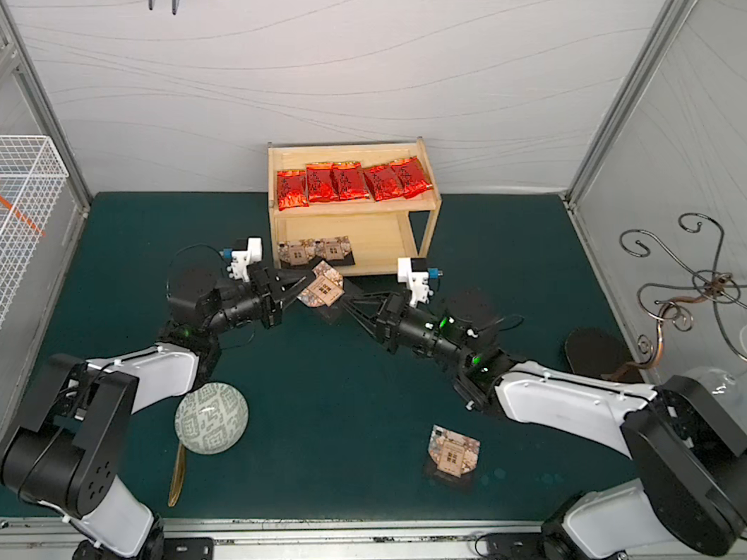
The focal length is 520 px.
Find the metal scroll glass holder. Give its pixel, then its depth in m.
(696, 250), 0.724 m
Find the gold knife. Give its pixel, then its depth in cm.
(174, 490), 81.8 cm
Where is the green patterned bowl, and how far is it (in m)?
(211, 417), 0.887 m
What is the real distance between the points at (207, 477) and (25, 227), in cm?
47.6
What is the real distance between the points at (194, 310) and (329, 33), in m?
0.576
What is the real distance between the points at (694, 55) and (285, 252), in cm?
82.4
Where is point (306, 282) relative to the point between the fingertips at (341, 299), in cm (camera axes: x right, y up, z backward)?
-5.3, 2.5, -1.6
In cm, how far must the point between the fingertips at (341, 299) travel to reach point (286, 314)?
8.8
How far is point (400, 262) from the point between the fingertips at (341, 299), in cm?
10.9
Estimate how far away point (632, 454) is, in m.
0.465
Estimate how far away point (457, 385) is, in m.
0.688
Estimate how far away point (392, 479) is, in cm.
82.8
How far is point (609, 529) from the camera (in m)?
0.584
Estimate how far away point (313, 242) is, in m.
1.123
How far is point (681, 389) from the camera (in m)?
0.488
